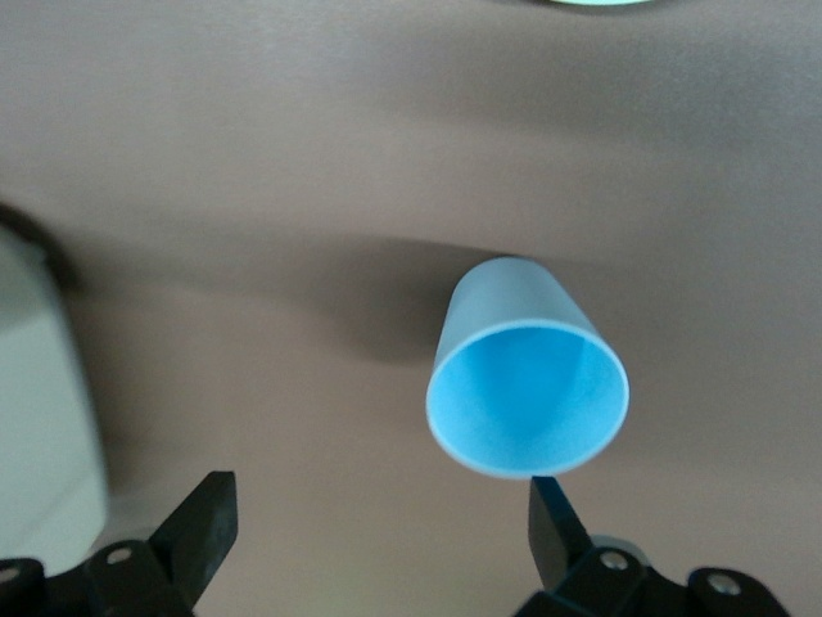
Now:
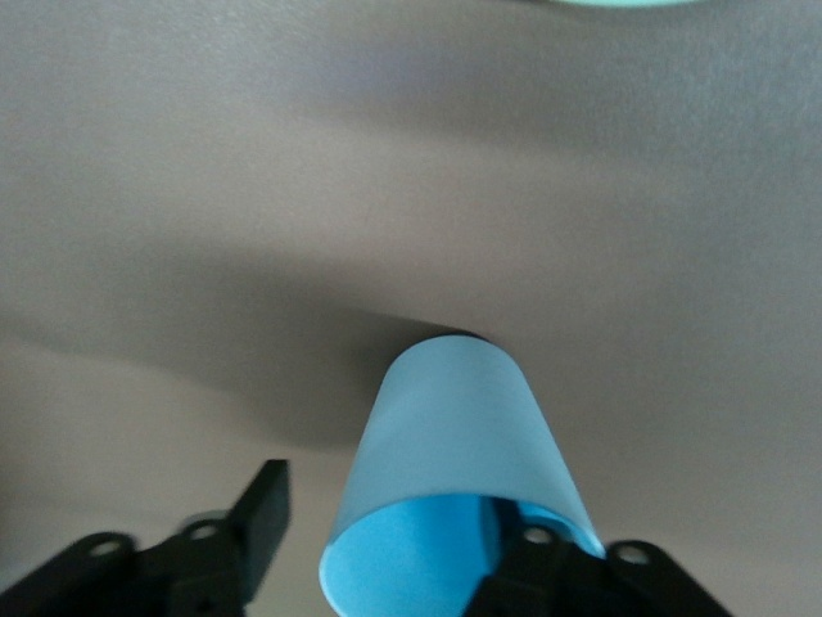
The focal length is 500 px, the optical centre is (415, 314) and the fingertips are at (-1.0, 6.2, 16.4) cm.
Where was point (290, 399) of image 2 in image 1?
[382, 321]
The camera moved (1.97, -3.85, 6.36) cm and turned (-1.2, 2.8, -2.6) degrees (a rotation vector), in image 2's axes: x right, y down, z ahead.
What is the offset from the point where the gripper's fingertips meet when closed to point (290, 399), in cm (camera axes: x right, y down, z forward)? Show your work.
Match in image 1: (382, 321)
Lens distortion: small
Corrected for the turn = (382, 321) rotated by (1.2, -2.8, 2.6) degrees = (357, 308)
Parallax in y = 308 - 399 = -91 px
Pixels from centre = 308 - 314 = -6 px
Depth = (focal length * move down - pixels from centre * move ahead) / parallax = (500 * (-3.85) - (-6) * 6.36) / (-91) = (-1925 - (-38.16)) / (-91) = -1886.84 / (-91) = 20.7 cm
Right of the camera = (x - centre x) * depth / focal length = (290 - 415) * 20.7 / 500 = -5.2 cm
Down from the camera = (y - centre y) * depth / focal length = (399 - 314) * 20.7 / 500 = 3.5 cm
From the fingertips = (right, down, depth) - fingertips = (-5.2, 3.5, 20.7) - (-1.0, 6.2, 16.4) = (-4.2, -2.7, 4.3) cm
Would closing now pinch that exact spot? no
